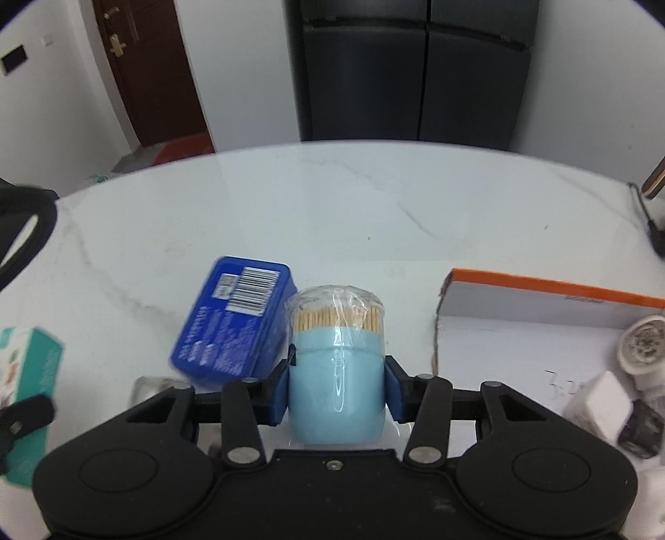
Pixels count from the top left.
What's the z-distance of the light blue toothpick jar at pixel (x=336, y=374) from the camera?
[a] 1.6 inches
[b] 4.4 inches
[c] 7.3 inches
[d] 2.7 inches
b
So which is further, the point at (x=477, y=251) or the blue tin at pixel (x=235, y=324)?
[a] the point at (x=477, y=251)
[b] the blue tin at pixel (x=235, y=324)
a
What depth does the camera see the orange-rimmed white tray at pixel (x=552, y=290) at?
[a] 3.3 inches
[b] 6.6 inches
b
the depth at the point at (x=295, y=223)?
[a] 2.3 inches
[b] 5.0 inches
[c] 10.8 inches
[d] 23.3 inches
c
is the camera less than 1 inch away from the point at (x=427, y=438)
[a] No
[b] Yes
a
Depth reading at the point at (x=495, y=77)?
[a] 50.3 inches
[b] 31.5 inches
b
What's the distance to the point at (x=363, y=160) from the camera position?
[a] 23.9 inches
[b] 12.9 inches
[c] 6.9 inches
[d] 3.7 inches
b
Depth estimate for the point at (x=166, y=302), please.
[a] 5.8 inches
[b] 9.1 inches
b
